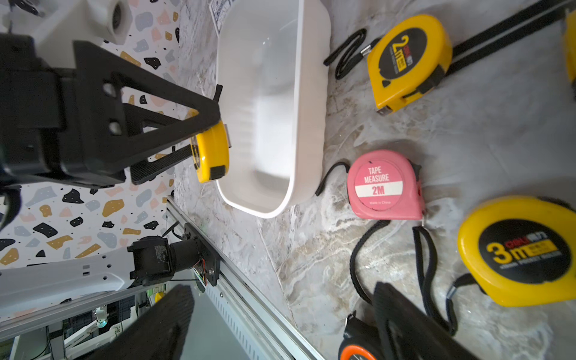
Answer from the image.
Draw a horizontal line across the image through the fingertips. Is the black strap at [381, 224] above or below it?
above
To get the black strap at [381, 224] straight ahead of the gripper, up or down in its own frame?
down
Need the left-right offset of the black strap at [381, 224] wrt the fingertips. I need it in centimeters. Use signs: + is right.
+9.0
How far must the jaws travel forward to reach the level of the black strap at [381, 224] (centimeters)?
9.1
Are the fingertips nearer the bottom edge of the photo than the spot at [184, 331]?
no
